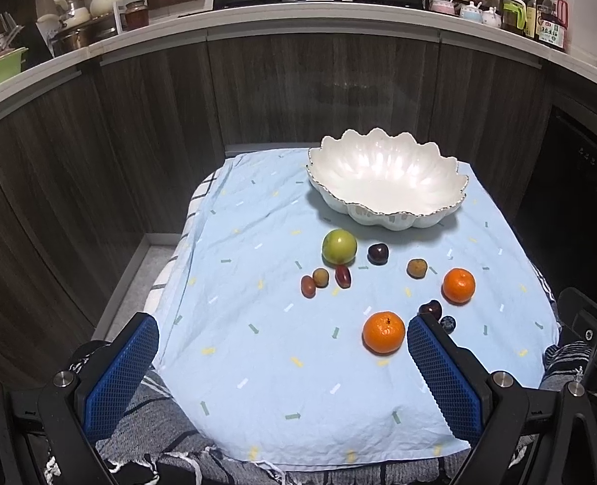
### Which is the more faraway one, the point at (476, 120) or the white bowl at (387, 182)?
point at (476, 120)

### Which is the more faraway one, the point at (401, 309) or the worktop at (336, 14)?
worktop at (336, 14)

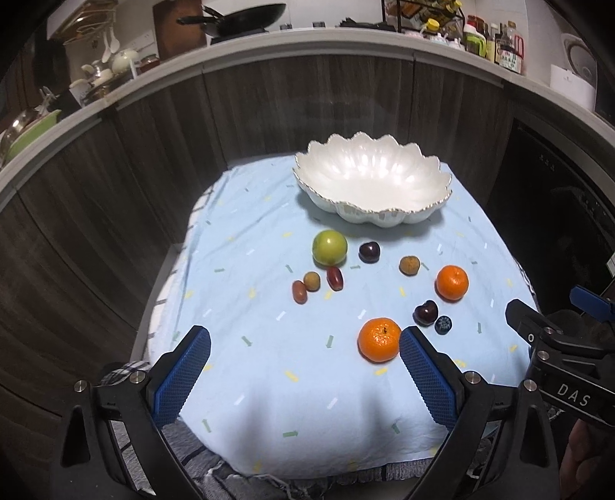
### Which is the more faraway one, the green apple at (329, 247) or the white scalloped bowl at (369, 181)?
white scalloped bowl

### Which is the more faraway one, the brown longan at (408, 265) or the light blue cloth at (270, 364)?
brown longan

